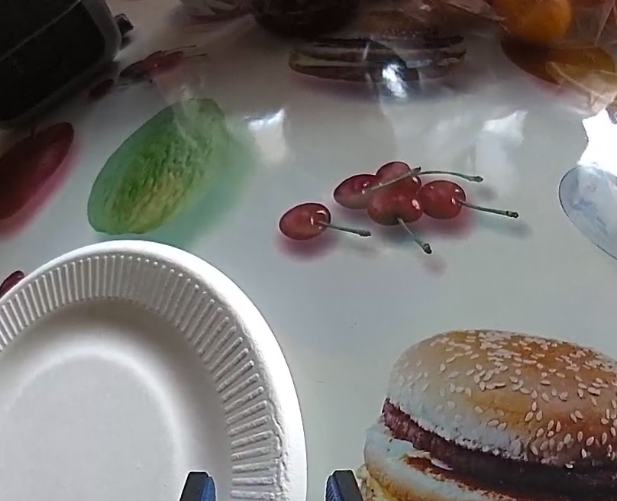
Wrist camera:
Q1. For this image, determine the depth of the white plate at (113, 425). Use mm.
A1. about 143 mm

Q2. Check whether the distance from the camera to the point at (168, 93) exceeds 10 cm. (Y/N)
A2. Y

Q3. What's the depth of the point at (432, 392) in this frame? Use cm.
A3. about 13.3 cm

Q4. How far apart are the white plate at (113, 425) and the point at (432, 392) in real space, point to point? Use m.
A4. about 0.107 m

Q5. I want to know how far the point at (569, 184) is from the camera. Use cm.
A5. about 16.5 cm

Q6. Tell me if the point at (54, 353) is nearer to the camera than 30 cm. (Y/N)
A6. Y

